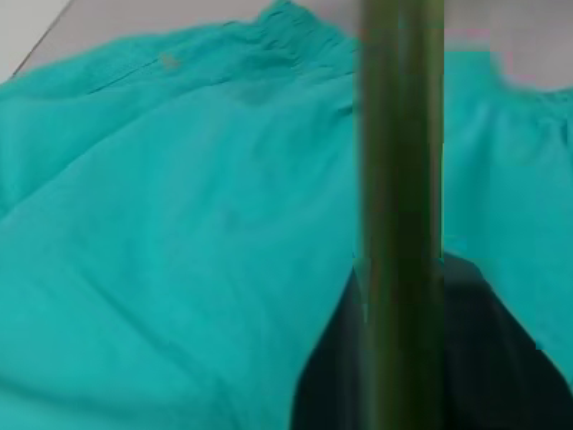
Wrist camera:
1. Along the viewing direction, how far away is the point at (x=5, y=76)? No need to be exact.
0.30 metres
2. How much is the distance from the point at (x=275, y=338) to the point at (x=103, y=274)? No need to be exact.
0.07 metres
3. Find the distance between the point at (x=275, y=338) and the camera. No need to be exact.
0.20 metres
4. Tell which is farther away: the point at (x=47, y=108) or the point at (x=493, y=23).
The point at (x=493, y=23)
5. What's the camera depth reading for the point at (x=103, y=274)? No need to be exact.
0.22 metres
